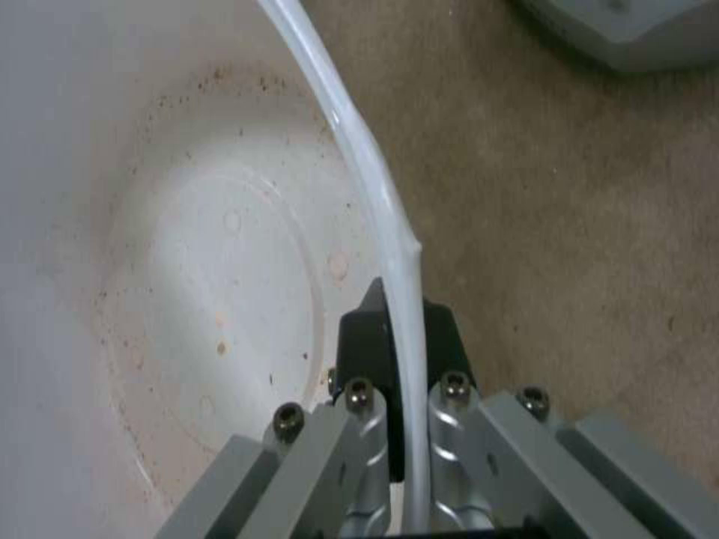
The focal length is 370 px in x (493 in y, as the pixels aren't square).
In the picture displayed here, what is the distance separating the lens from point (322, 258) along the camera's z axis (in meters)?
0.192

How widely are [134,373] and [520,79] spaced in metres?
0.613

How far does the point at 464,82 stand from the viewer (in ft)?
2.075

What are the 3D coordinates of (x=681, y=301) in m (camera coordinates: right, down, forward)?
(0.460, 0.034, 0.519)

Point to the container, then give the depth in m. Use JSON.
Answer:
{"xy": [225, 247], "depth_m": 0.203}

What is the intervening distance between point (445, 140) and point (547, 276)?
9.54 inches

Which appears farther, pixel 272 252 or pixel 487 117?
pixel 487 117

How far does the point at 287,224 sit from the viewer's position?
195mm

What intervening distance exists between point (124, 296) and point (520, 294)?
558 mm

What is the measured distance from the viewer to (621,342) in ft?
1.785

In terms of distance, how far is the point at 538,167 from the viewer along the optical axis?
0.584 meters

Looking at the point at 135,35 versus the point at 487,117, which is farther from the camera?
the point at 487,117

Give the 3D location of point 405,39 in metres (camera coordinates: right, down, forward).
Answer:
(0.087, -0.318, 0.674)

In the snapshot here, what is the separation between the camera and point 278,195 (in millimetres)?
194

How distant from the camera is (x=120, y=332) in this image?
21.5 centimetres

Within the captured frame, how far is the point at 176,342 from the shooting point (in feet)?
0.697

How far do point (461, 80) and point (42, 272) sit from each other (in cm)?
61.2
